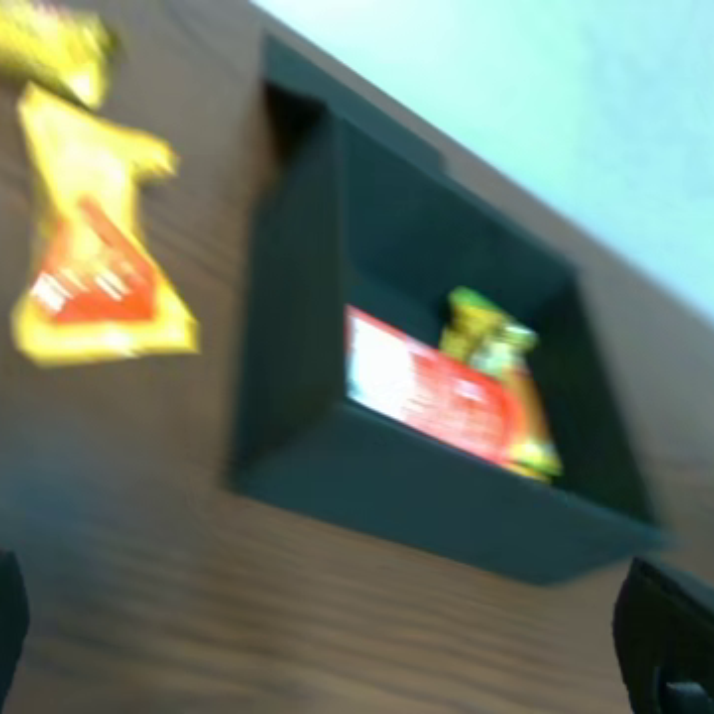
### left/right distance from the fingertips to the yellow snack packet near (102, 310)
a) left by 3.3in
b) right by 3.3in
a

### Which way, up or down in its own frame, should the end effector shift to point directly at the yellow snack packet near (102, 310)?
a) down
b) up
a

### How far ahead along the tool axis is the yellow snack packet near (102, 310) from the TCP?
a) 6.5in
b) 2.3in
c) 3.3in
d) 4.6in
a

